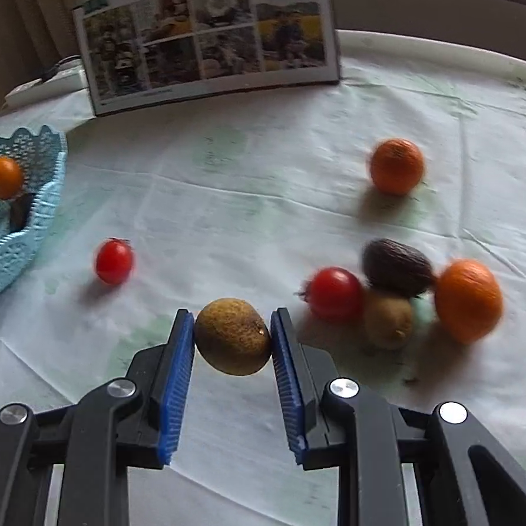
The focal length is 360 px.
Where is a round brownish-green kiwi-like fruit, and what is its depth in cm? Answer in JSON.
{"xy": [233, 337], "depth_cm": 11.0}
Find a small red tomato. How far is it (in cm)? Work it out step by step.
Position in the image: (113, 260)
Edge pixels: (103, 283), (125, 239)
Apparent size = sqrt((125 - 103)^2 + (283 - 239)^2) = 49 px
Actual size ≈ 3.0 cm
Distance from the camera = focal length * actual size / apparent size = 360 * 3.0 / 49 = 22.0 cm
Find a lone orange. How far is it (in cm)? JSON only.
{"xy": [396, 166], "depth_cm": 20.8}
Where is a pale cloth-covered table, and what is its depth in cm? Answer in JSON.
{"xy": [501, 428], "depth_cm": 11.0}
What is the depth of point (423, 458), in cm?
6.1
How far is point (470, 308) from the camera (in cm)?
13.1
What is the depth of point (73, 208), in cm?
28.6
